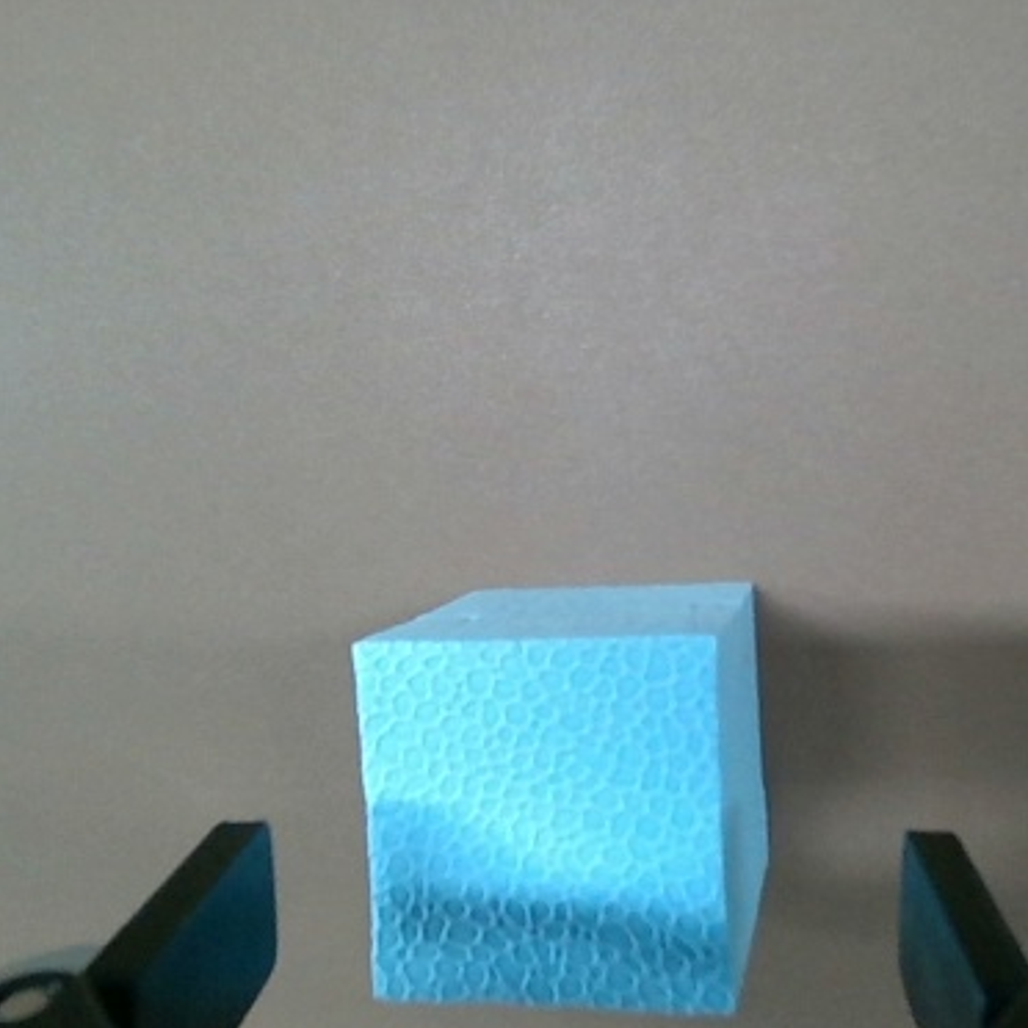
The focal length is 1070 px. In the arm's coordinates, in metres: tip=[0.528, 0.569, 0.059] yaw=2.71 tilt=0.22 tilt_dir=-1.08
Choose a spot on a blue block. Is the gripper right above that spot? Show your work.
Blue block: at (559, 736)
Where the gripper would land: (601, 846)
Gap right in the image: about -0.007 m
Gap up in the image: about 0.017 m
Image right, in the arm's axes = (cos(yaw), sin(yaw)) = (cos(2.71), sin(2.71)) = (-0.908, 0.418)
Image up, in the arm's axes = (-sin(yaw), cos(yaw)) = (-0.418, -0.908)
Move = gap right * image right + gap up * image up = -0.007 * (-0.908, 0.418) + 0.017 * (-0.418, -0.908) = (-0.001, -0.018) m
Target = tip + move = (0.528, 0.569) + (-0.001, -0.018) = (0.527, 0.551) m
Length of the move = sqrt((-0.001)^2 + (-0.018)^2) = 0.018 m
Lined up (within 0.02 m)? 0.018 < 0.02, so yes
